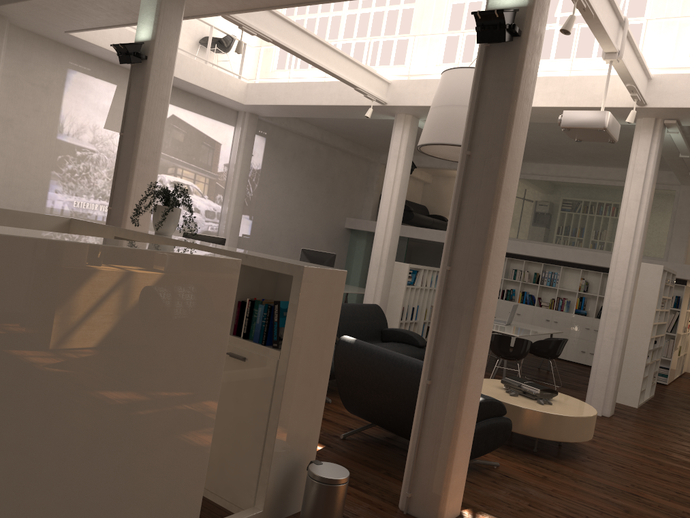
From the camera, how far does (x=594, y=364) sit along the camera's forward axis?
10.2m

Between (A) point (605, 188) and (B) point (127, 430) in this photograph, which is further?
(A) point (605, 188)

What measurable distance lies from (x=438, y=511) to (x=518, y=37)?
382 centimetres

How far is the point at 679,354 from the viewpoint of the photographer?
1577 cm

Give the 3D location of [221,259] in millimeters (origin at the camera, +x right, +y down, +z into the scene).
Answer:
(-748, 2, 3641)

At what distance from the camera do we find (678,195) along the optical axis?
1545 centimetres

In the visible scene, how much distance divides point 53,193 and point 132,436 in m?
10.1

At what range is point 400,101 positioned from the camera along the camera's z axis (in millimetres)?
11943

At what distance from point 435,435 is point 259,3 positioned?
19.2 feet

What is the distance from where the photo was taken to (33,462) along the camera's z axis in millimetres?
2868

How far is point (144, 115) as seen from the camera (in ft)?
24.7

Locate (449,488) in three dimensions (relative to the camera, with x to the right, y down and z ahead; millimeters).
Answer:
(837, 1842, 4853)

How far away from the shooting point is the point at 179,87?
1382 centimetres

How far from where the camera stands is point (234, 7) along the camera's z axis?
8139mm

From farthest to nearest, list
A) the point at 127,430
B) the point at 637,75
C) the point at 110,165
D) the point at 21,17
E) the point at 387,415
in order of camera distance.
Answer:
the point at 110,165 → the point at 21,17 → the point at 637,75 → the point at 387,415 → the point at 127,430

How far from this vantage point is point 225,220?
50.7 ft

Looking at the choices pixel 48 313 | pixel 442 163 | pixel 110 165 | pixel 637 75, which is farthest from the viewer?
pixel 442 163

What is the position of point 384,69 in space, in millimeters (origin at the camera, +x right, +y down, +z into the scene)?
(883, -4229, 13521)

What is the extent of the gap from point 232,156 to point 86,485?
13.0m

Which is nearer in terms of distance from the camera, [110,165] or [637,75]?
[637,75]

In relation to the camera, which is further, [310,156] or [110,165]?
[310,156]

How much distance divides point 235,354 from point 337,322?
82 cm

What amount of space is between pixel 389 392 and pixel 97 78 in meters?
9.80
